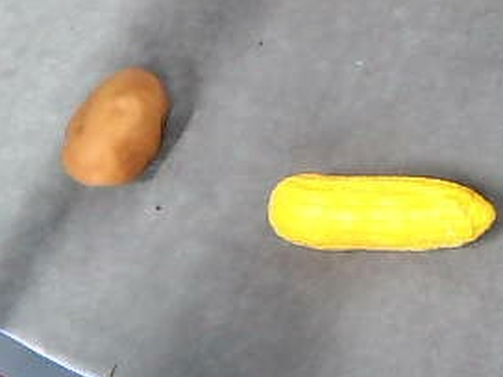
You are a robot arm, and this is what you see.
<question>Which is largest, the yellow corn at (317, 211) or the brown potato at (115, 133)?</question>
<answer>Between the yellow corn at (317, 211) and the brown potato at (115, 133), the physically larger object is the yellow corn.</answer>
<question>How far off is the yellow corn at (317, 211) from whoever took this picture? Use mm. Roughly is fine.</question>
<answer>The range from the camera to the yellow corn at (317, 211) is 471 mm.</answer>
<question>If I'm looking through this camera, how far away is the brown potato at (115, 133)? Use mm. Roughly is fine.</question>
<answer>Relative to the camera, the brown potato at (115, 133) sits at a depth of 579 mm.</answer>
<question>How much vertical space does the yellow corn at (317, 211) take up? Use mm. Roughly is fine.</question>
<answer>In this pose, the height of the yellow corn at (317, 211) is 39 mm.</answer>
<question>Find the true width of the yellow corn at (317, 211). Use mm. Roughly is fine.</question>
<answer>For the yellow corn at (317, 211), the width is 39 mm.</answer>
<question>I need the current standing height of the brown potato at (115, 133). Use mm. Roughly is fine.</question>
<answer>The brown potato at (115, 133) stands 50 mm high.</answer>
